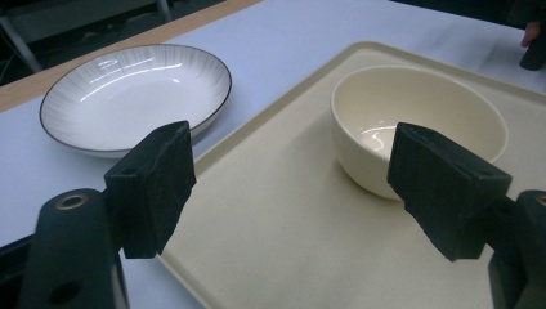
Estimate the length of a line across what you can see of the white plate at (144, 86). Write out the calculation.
Physical span: about 17.7 cm
Edges: (43, 124), (228, 73)
Span in pixels = sqrt((228 - 43)^2 + (124 - 73)^2) = 192 px
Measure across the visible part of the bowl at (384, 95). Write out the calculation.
Physical span: about 12.9 cm
Edges: (334, 153), (479, 94)
Span in pixels = sqrt((479 - 334)^2 + (153 - 94)^2) = 157 px
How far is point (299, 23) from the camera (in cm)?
46.2
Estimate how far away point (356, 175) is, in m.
0.218
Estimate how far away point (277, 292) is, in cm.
18.0
